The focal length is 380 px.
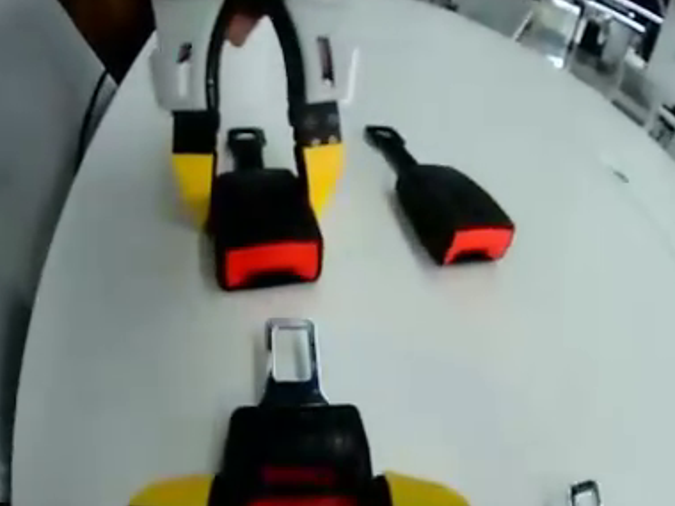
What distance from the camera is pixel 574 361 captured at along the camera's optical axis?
18.0 centimetres

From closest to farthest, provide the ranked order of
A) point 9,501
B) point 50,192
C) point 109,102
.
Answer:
1. point 9,501
2. point 50,192
3. point 109,102

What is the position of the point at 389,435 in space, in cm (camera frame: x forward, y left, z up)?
(13.8, -2.3, -7.3)

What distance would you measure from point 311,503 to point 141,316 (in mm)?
115

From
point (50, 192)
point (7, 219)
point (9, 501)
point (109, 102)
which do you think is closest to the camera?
point (9, 501)

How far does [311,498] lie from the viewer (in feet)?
0.316

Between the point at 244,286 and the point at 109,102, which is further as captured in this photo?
the point at 109,102

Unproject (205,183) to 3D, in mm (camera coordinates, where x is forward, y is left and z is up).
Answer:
(179, 65, 36)

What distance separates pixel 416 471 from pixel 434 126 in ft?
1.004

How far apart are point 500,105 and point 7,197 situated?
1.771 feet

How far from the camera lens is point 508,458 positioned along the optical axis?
13.7 cm

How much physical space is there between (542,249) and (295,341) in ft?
0.626

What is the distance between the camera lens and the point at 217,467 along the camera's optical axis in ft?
0.385

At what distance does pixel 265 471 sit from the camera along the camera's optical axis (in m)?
0.099

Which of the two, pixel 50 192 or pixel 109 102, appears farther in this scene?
pixel 109 102

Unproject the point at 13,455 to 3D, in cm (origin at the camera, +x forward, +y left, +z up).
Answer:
(9.6, 13.6, -8.1)

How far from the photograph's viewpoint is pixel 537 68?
810 millimetres

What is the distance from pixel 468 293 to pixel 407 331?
48mm

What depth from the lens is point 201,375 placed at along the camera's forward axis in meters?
0.143

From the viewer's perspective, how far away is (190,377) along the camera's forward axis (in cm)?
14.1

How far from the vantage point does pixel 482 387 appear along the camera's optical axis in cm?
16.0

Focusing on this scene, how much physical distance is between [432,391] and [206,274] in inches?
4.80

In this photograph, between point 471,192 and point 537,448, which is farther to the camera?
point 471,192
